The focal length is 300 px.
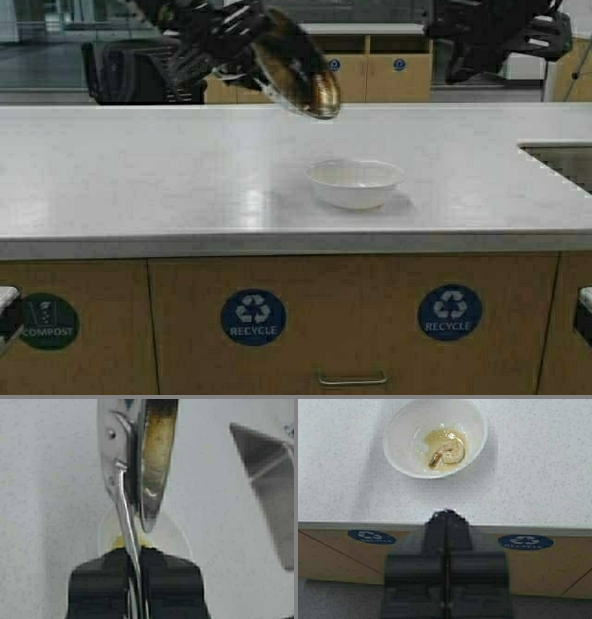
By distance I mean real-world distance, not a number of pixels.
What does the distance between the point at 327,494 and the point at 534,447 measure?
1.051 feet

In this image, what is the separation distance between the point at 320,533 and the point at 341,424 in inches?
8.81

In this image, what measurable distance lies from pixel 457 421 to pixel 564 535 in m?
0.227

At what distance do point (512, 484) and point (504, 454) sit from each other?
50mm

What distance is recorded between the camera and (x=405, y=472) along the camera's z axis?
0.398m

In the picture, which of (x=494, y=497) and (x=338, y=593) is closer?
(x=494, y=497)

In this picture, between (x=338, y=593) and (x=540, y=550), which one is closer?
(x=540, y=550)

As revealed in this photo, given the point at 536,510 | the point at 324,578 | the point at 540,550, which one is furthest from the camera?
the point at 324,578

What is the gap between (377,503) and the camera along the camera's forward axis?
0.435m

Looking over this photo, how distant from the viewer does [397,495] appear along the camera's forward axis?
433 millimetres

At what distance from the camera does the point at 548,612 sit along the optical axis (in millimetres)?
1116

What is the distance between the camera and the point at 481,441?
0.407 metres

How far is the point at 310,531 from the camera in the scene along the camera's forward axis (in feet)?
1.859

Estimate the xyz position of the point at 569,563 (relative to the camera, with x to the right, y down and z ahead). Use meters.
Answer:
(0.231, 0.128, 0.607)

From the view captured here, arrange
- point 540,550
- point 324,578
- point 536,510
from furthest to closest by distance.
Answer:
1. point 324,578
2. point 540,550
3. point 536,510

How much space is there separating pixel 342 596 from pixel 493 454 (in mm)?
1115

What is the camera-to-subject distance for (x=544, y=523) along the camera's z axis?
1.263ft

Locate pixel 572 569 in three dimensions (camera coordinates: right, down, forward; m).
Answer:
(0.255, 0.153, 0.656)

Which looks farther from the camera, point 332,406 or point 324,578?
point 324,578

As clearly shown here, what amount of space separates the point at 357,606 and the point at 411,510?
0.995 meters

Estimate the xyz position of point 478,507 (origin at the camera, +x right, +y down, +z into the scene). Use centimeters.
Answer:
(2.8, 0.8, 40.6)

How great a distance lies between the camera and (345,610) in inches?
48.96

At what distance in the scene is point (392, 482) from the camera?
44.1 centimetres
